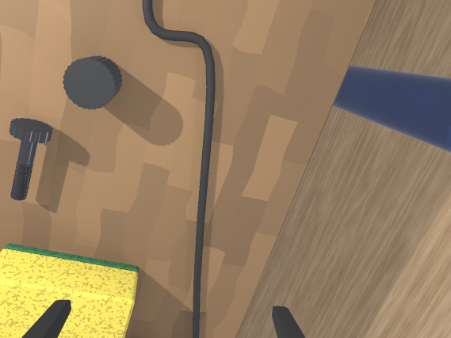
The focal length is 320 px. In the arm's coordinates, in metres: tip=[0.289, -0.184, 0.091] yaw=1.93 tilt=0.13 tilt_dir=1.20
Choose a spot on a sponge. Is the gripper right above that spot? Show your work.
Sponge: at (45, 282)
Where the gripper would land: (170, 185)
Offset right in the image ≈ -0.086 m
Offset up in the image ≈ -0.055 m
Image right, in the arm's axes = (cos(yaw), sin(yaw)) = (cos(1.93), sin(1.93)) = (-0.352, 0.936)
Image up, in the arm's axes = (-sin(yaw), cos(yaw)) = (-0.936, -0.352)
Move = offset right × image right + offset up × image up = -0.086 × (-0.352, 0.936) + (-0.055) × (-0.936, -0.352) = (0.082, -0.061) m
Target = tip + move = (0.289, -0.184) + (0.082, -0.061) = (0.371, -0.245) m
Distance to move = √(0.082² + (-0.061)²) = 0.102 m
Lined up (within 0.02 m)? 0.102 ≥ 0.02, so no
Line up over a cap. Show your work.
Cap: at (92, 81)
Where the gripper would land: (170, 185)
Offset right in the image ≈ -0.043 m
Offset up in the image ≈ 0.079 m
Image right, in the arm's axes = (cos(yaw), sin(yaw)) = (cos(1.93), sin(1.93)) = (-0.352, 0.936)
Image up, in the arm's axes = (-sin(yaw), cos(yaw)) = (-0.936, -0.352)
Move = offset right × image right + offset up × image up = -0.043 × (-0.352, 0.936) + 0.079 × (-0.936, -0.352) = (-0.059, -0.068) m
Target = tip + move = (0.289, -0.184) + (-0.059, -0.068) = (0.230, -0.252) m
Distance to move = √((-0.059)² + (-0.068)²) = 0.090 m
Lined up before moving (within 0.02 m)? 0.090 ≥ 0.02, so no
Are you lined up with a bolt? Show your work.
Bolt: at (27, 151)
Where the gripper would land: (170, 185)
Offset right in the image ≈ -0.091 m
Offset up in the image ≈ 0.034 m
Image right, in the arm's axes = (cos(yaw), sin(yaw)) = (cos(1.93), sin(1.93)) = (-0.352, 0.936)
Image up, in the arm's axes = (-sin(yaw), cos(yaw)) = (-0.936, -0.352)
Move = offset right × image right + offset up × image up = -0.091 × (-0.352, 0.936) + 0.034 × (-0.936, -0.352) = (0.000, -0.097) m
Target = tip + move = (0.289, -0.184) + (0.000, -0.097) = (0.289, -0.281) m
Distance to move = √(0.000² + (-0.097)²) = 0.097 m
Lined up (within 0.02 m)? 0.097 ≥ 0.02, so no
